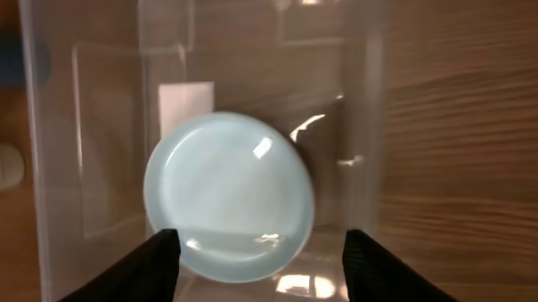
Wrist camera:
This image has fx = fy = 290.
(1) If the gripper moves 30 cm in the direction it points, is it still short of the plate near [230, 195], or not?
a. Yes b. No
Solution: b.
(2) Operator check: the plate near [230, 195] left or right of TCP?
a. left b. right
Solution: a.
(3) How far away along the pointing direction is the container near [63, 159] from the gripper fingertips?
a. 16 cm b. 9 cm c. 29 cm
Solution: c.
(4) Estimate the left/right move needed to align the gripper with the container near [63, 159].
a. left: 28 cm b. right: 28 cm
Solution: a.
